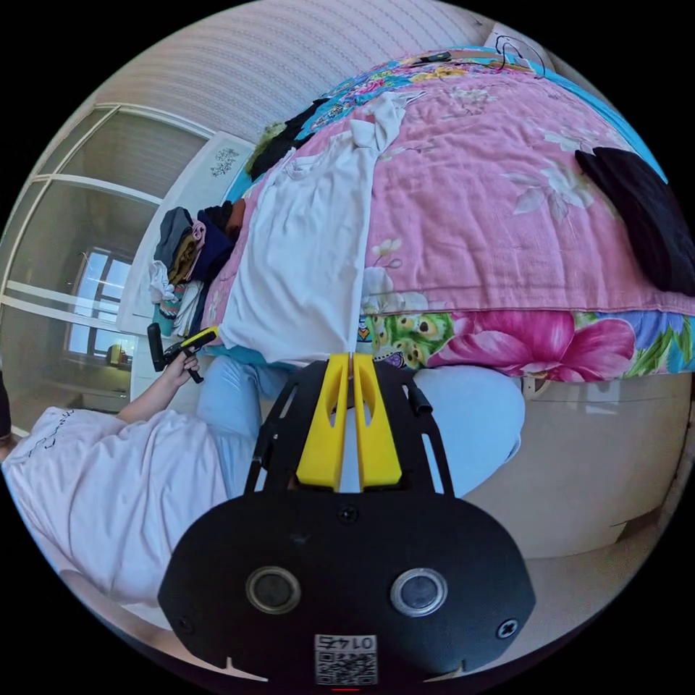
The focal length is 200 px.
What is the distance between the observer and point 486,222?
147mm

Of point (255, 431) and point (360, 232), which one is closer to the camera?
point (360, 232)

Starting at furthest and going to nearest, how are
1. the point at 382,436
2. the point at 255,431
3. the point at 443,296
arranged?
the point at 255,431 → the point at 443,296 → the point at 382,436

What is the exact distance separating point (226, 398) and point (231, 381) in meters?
0.06

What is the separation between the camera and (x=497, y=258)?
144mm

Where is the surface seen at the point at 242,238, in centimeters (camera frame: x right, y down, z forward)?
(-34.1, -38.7, 57.1)

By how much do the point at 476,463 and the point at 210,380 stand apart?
1.956 feet

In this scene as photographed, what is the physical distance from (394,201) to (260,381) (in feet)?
1.80

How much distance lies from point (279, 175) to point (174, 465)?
74.9cm

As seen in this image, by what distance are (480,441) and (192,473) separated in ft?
1.08

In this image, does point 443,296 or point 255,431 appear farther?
point 255,431

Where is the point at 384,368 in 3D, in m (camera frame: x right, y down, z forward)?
(0.021, 0.007, 0.105)

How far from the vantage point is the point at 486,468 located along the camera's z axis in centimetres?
14.7

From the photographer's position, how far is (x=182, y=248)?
1.666 feet

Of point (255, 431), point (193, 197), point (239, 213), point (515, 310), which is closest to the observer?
point (515, 310)

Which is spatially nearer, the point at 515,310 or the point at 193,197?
the point at 515,310

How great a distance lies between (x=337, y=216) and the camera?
27.1 cm

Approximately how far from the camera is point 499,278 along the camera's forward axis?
14.6cm

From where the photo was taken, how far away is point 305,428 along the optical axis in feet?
0.24

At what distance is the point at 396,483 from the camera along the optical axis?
5.8 centimetres

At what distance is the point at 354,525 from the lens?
0.04 metres

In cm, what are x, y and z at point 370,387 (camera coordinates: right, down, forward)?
(1.2, 1.6, 9.6)

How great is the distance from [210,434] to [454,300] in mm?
379
